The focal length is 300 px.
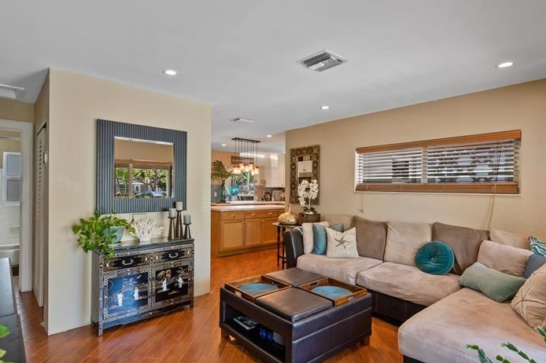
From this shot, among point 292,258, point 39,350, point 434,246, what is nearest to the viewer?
point 39,350

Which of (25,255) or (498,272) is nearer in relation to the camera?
(498,272)

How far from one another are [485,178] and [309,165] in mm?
2536

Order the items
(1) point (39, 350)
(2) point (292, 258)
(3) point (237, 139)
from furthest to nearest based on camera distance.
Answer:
(3) point (237, 139) > (2) point (292, 258) > (1) point (39, 350)

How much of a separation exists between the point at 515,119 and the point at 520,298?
6.10ft

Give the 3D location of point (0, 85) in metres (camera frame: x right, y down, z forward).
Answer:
(-2.80, -0.99, 3.10)

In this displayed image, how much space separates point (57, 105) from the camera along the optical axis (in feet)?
9.01

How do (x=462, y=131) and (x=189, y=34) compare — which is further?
(x=462, y=131)

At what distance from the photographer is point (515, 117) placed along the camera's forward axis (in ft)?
10.0

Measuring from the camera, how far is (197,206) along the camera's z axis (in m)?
3.71

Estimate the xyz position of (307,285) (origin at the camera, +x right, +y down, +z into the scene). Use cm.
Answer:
(31, 96, 275)

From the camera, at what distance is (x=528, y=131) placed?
2994 mm

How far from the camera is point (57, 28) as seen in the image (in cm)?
202

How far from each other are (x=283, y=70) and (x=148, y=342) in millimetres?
2694

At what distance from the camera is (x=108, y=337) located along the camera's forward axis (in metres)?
2.67

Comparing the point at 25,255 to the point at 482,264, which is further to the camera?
the point at 25,255

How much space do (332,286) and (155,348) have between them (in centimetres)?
163

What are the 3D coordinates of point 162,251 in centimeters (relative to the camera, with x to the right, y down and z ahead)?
(-115, 73, 310)

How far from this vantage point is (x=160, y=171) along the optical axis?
3.40 metres

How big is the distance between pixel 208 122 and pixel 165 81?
0.90 m

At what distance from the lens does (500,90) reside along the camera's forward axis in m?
3.15

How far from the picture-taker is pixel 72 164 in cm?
284

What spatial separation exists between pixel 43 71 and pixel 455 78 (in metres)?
3.84
